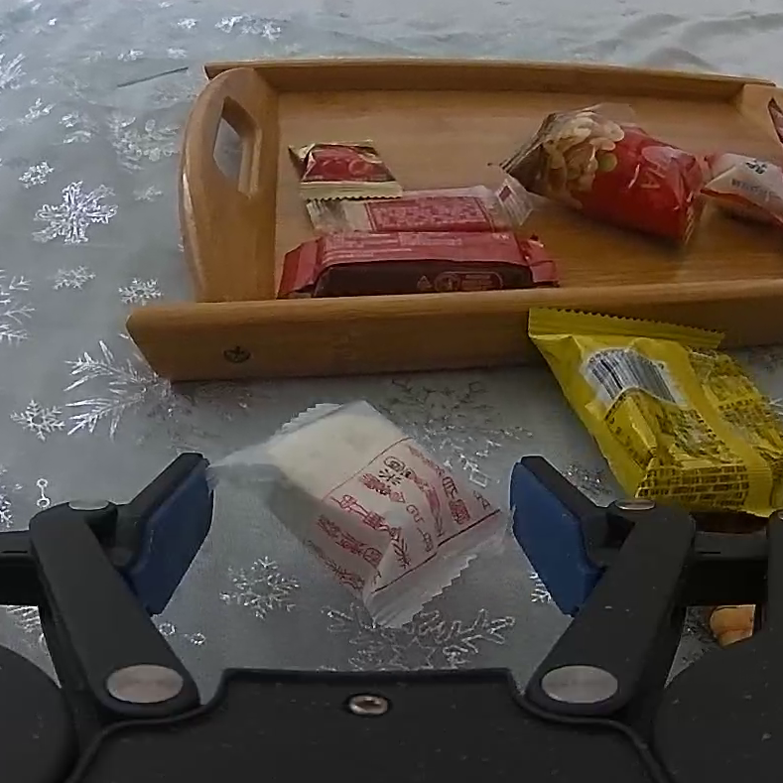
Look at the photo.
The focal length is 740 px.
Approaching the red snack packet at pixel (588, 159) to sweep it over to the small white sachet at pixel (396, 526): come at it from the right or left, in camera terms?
Right

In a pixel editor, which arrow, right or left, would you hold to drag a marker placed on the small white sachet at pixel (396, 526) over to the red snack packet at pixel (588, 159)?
Right

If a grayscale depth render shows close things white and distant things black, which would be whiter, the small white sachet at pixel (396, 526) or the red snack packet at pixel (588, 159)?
The small white sachet

